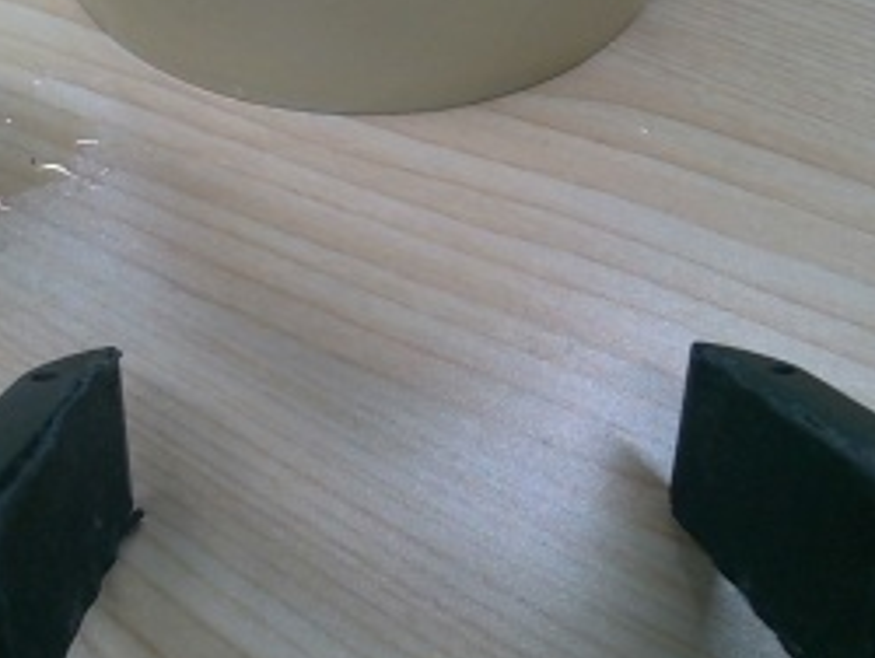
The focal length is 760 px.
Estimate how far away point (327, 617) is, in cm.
9.6
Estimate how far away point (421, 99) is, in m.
0.137
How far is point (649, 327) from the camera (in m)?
0.118
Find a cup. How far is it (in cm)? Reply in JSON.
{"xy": [320, 12], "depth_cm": 12.1}
